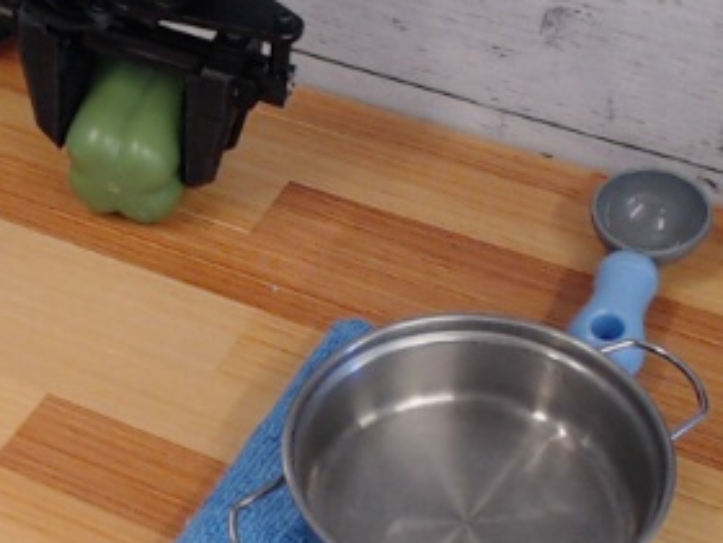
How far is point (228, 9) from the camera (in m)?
0.476
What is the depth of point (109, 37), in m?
0.495
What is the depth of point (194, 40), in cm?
49.3
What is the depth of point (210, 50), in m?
0.491
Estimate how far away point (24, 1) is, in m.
0.493
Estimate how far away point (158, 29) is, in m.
0.495
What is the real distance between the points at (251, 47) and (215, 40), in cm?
1.4
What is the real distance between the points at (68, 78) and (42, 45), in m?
0.021
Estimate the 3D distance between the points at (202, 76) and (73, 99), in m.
0.063
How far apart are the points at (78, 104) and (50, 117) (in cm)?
1.8
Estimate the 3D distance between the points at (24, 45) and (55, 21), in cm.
1.3
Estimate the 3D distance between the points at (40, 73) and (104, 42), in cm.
2.4
